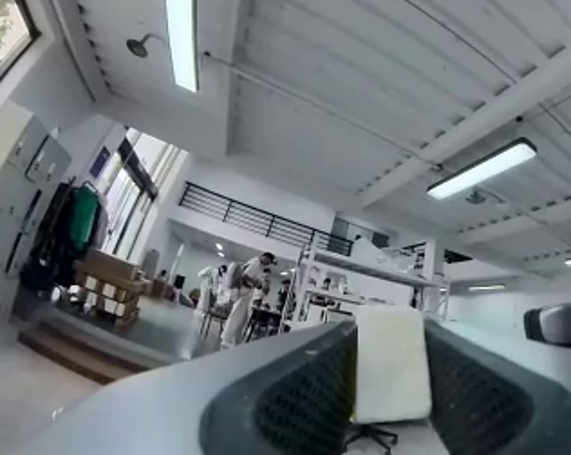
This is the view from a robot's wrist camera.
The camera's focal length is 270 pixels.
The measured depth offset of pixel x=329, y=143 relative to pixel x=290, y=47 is 1.0 metres.
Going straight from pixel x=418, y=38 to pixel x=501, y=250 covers 4.5 metres.
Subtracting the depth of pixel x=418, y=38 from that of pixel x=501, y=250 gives 2.7 metres.
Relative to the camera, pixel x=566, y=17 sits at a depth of 0.7 metres.
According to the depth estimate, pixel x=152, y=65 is 2.6 metres from the camera.
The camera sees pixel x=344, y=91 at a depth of 2.0 metres.
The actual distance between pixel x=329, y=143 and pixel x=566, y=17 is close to 2.4 metres.
